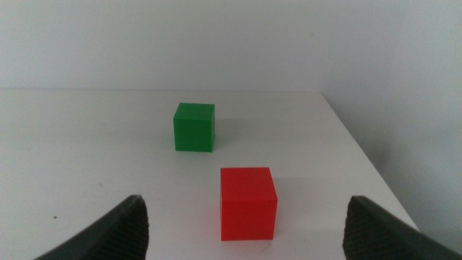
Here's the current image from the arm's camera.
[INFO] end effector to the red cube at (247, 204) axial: 14.7 cm
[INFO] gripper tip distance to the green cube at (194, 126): 31.5 cm
